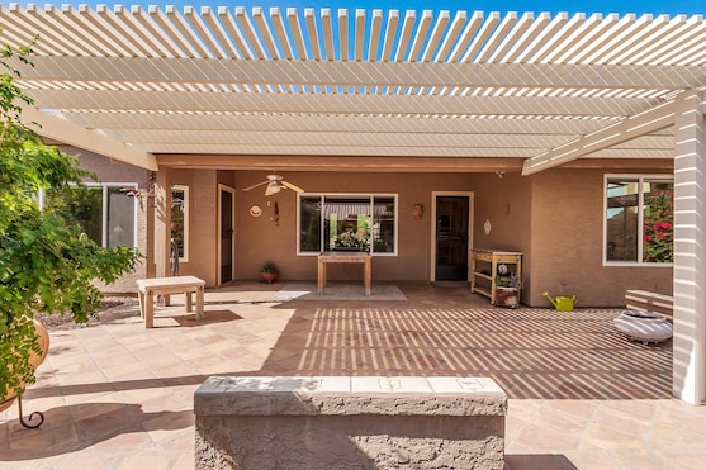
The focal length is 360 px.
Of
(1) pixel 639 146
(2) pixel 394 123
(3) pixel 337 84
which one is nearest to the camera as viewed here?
(3) pixel 337 84

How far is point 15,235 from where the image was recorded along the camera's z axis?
133cm

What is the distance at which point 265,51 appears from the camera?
273 cm

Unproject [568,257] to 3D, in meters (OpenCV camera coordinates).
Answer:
(3.76, 0.39, 6.21)

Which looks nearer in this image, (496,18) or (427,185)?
(496,18)

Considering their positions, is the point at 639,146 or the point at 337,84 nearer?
the point at 337,84

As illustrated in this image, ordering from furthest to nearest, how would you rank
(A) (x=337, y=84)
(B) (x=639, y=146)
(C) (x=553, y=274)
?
(C) (x=553, y=274) → (B) (x=639, y=146) → (A) (x=337, y=84)

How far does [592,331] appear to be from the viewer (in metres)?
4.86

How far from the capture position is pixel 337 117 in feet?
13.9

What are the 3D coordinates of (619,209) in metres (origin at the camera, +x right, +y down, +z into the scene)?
(4.71, -0.45, 6.28)

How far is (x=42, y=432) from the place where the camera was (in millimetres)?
2376

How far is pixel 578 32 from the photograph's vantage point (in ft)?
7.87

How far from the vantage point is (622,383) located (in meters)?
3.22

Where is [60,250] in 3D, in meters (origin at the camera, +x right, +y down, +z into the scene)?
(-1.17, 0.06, 1.43)

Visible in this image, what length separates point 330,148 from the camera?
18.3 feet

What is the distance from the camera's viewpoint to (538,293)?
6.25m

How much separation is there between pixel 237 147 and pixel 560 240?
5636mm

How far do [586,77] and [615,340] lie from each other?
11.0 ft

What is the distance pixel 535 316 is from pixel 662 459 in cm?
364

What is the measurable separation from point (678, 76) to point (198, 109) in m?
4.39

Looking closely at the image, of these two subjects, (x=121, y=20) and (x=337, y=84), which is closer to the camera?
(x=121, y=20)

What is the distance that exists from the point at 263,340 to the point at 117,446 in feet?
6.75

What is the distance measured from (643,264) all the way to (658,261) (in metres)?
0.29
